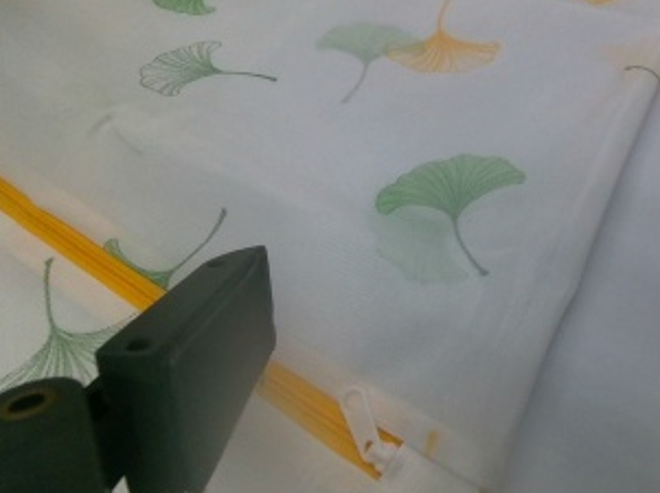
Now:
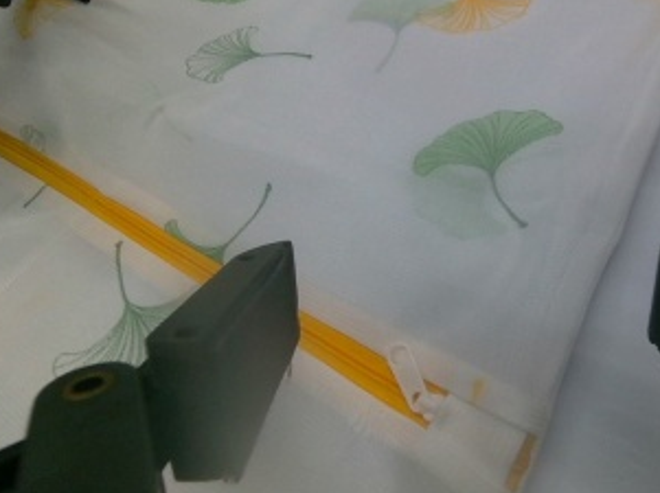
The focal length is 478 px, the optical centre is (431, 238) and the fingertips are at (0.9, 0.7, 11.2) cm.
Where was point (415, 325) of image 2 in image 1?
[371, 370]
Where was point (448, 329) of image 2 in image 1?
[405, 377]
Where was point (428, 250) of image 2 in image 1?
[388, 292]
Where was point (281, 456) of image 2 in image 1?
out of view
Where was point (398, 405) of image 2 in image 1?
[349, 454]
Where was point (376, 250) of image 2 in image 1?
[334, 289]
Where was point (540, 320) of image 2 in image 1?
[496, 374]
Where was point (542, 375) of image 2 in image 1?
[497, 430]
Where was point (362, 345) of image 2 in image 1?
[316, 388]
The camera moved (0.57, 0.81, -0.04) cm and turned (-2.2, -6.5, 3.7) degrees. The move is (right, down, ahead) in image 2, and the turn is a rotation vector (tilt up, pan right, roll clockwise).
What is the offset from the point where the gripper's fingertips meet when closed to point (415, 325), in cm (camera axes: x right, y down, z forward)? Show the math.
Match in image 1: (371, 370)
Lens distortion: small
With the camera's turn undone = (371, 370) rotated by (2.2, 6.5, -3.7) degrees = (434, 351)
Parallax in y = 351 - 325 = 26 px
Pixels from centre = 351 - 238 = 113 px
Depth = (focal length · move down - pixels from centre · move ahead) / parallax = (478 · 0.81 - 113 · (-0.04)) / 26 = (387.18 - (-4.52)) / 26 = 391.7 / 26 = 15.1 cm
Right of the camera = (x - centre x) · depth / focal length = (415 - 431) · 15.1 / 478 = -0.5 cm
Down from the camera = (y - centre y) · depth / focal length = (325 - 238) · 15.1 / 478 = 2.7 cm
Offset = (right, down, depth) - fingertips = (-0.5, 2.7, 15.1) - (0.9, 0.7, 11.2) = (-1.4, 2.0, 3.9) cm
Between the fingers? no
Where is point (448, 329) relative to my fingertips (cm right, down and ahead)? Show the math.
Match in image 1: (405, 377)
Lens distortion: small
With the camera's turn undone = (405, 377) rotated by (2.2, 6.5, -3.7) degrees = (468, 357)
Parallax in y = 357 - 329 = 28 px
Pixels from centre = 357 - 238 = 119 px
Depth = (focal length · move down - pixels from centre · move ahead) / parallax = (478 · 0.81 - 119 · (-0.04)) / 28 = (387.18 - (-4.76)) / 28 = 391.94 / 28 = 14.0 cm
Right of the camera = (x - centre x) · depth / focal length = (448 - 431) · 14.0 / 478 = 0.5 cm
Down from the camera = (y - centre y) · depth / focal length = (329 - 238) · 14.0 / 478 = 2.7 cm
Offset = (right, down, depth) - fingertips = (0.5, 2.7, 14.0) - (0.9, 0.7, 11.2) = (-0.4, 2.0, 2.8) cm
Between the fingers? no
